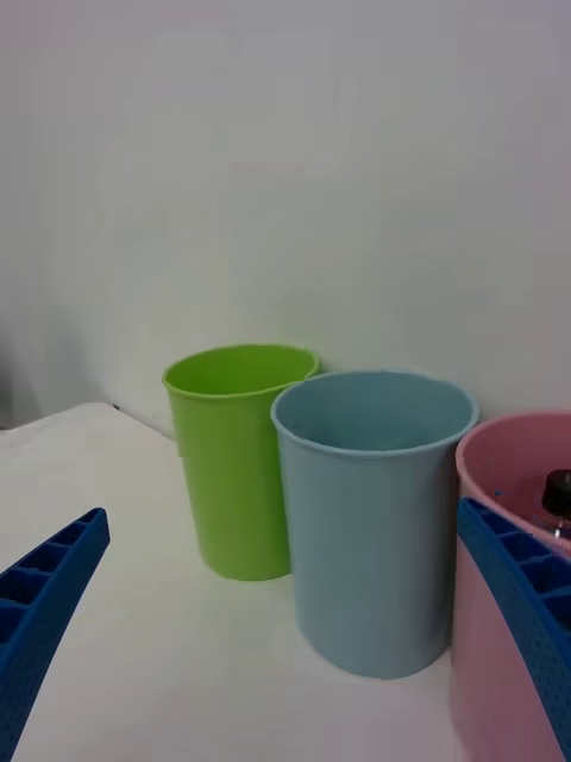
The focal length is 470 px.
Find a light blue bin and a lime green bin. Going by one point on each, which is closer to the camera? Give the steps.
Light blue bin: at (369, 485), depth ≈ 31.3 cm
Lime green bin: at (226, 441), depth ≈ 43.3 cm
Compare the depths: 31.3 < 43.3
Closer to the camera: light blue bin
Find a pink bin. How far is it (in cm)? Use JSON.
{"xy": [494, 703], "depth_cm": 29.0}
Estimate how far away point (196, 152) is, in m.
0.565
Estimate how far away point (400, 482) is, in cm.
31.0
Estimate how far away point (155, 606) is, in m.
0.475
